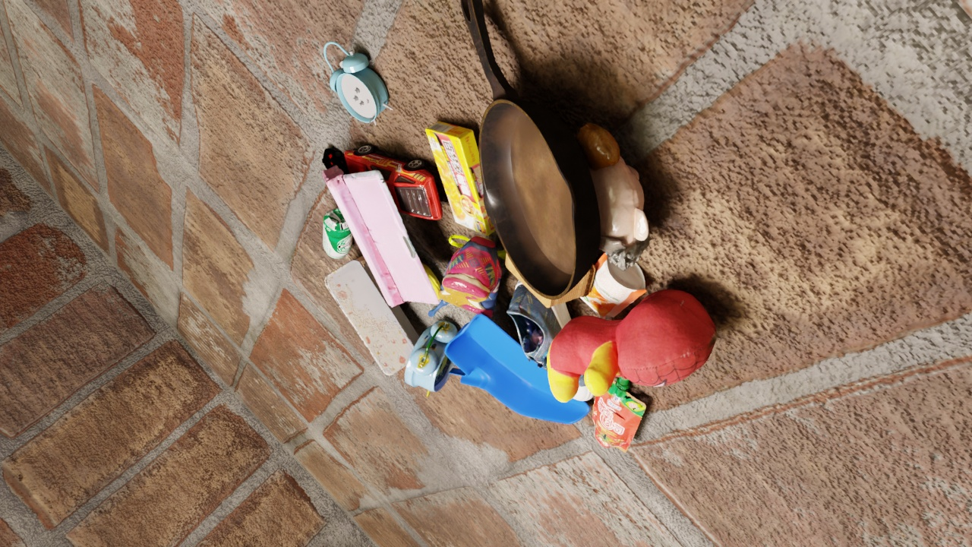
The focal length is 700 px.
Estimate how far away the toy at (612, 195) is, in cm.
76.0
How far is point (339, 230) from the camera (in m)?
1.230
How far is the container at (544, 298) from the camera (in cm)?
89.5
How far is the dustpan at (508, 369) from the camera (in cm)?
116.1
